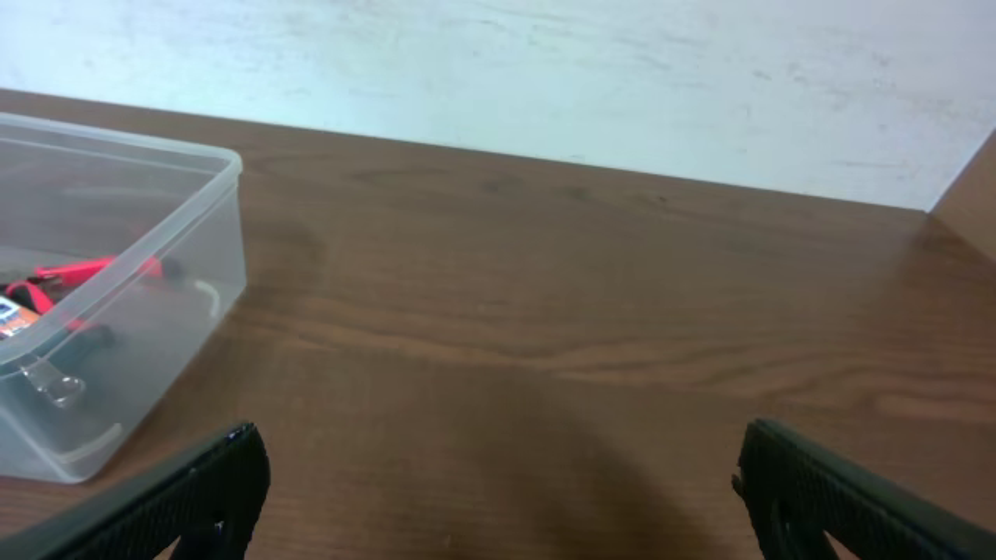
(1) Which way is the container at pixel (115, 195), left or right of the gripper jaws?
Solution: Left
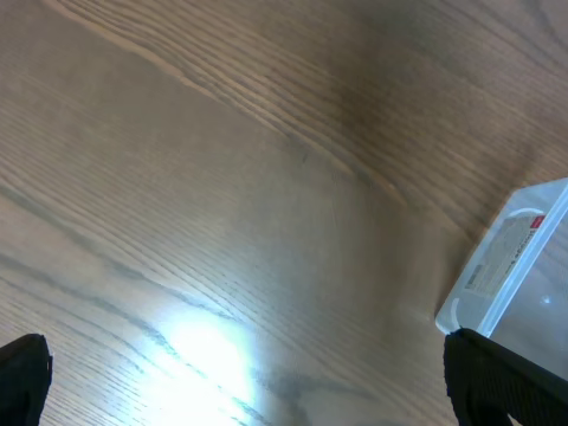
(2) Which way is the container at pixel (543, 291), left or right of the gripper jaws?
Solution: Right
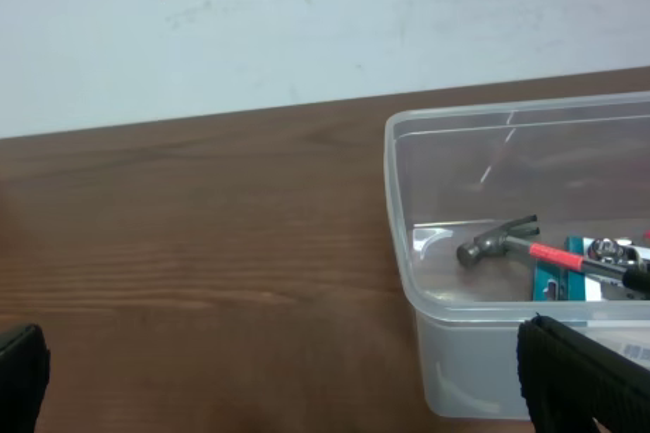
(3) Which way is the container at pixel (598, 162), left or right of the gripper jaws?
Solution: Right
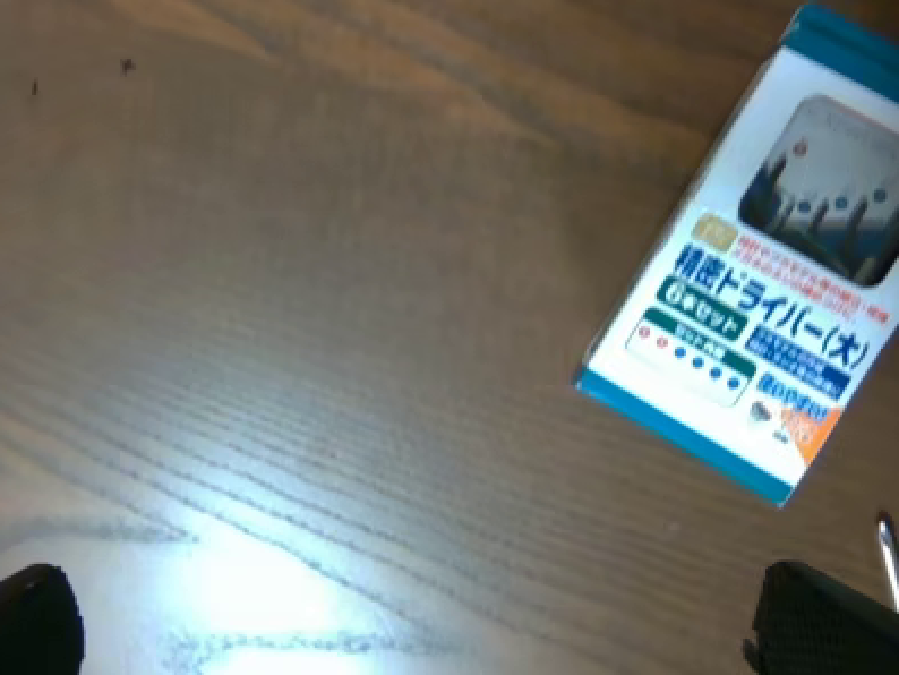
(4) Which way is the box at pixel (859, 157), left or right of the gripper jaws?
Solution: Right
